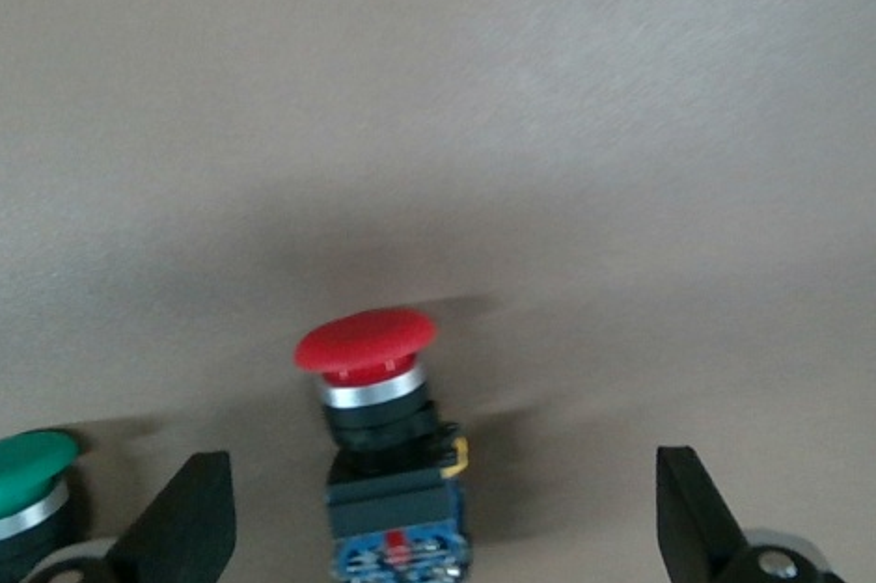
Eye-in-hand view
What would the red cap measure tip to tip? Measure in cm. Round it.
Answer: 4 cm
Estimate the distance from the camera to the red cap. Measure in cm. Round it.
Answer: 19 cm
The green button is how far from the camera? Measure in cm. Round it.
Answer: 20 cm
